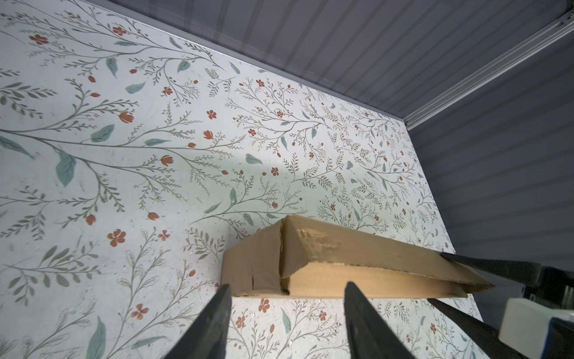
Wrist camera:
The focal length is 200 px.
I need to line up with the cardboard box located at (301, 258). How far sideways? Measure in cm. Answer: Right by 1.0 cm.
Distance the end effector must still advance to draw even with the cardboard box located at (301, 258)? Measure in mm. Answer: 32 mm.
